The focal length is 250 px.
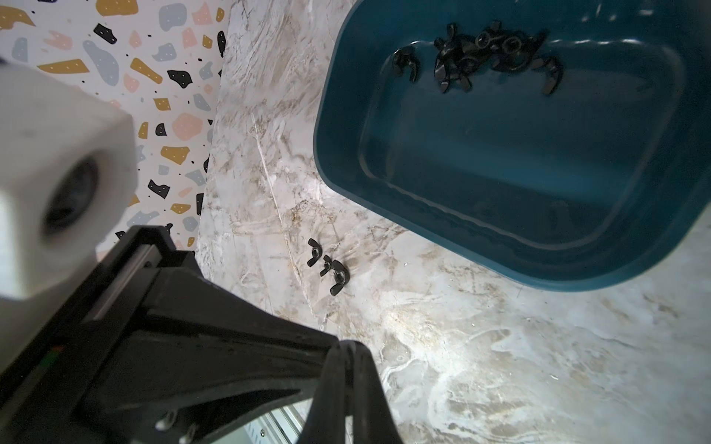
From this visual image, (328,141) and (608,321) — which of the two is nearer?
(608,321)

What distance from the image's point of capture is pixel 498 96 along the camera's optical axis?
19.8cm

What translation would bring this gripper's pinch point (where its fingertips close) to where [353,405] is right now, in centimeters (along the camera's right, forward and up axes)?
(0.0, -2.6, 0.3)

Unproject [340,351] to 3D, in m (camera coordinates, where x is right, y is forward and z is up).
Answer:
(-0.003, 0.092, -0.045)

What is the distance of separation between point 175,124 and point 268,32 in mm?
298

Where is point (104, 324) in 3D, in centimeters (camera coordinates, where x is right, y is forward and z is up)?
(-8.2, 8.3, -3.2)

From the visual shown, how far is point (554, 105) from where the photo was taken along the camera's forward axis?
0.176 m

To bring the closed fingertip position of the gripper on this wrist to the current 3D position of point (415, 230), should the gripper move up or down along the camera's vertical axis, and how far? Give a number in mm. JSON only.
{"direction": "up", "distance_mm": 44}

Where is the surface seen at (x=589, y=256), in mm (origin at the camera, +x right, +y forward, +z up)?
(149, 155, -21)

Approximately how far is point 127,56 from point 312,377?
0.638 meters

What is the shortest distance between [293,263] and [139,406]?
295 mm

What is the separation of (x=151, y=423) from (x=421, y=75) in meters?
0.279

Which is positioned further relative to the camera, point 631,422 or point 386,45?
point 386,45

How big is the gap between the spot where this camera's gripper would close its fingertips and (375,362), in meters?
0.204

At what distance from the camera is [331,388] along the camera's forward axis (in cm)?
7.3

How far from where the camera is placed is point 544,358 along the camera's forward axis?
18.2 centimetres

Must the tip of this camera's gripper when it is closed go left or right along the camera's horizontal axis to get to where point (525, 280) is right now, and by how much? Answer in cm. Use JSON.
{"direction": "right", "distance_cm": 9.5}

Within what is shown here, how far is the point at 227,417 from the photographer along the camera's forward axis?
10.6 centimetres

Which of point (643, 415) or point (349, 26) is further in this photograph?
point (349, 26)

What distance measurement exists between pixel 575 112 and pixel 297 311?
13.90 inches

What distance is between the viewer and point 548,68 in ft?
0.570

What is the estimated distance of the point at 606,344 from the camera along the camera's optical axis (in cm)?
16.2

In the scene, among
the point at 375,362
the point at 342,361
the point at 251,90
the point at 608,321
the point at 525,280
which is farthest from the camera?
the point at 251,90

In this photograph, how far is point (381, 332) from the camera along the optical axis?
0.883ft

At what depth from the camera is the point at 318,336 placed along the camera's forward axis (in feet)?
0.349

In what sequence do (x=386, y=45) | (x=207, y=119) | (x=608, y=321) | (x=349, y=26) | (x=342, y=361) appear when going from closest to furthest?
(x=342, y=361), (x=608, y=321), (x=349, y=26), (x=386, y=45), (x=207, y=119)

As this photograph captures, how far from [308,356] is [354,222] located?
0.200 m
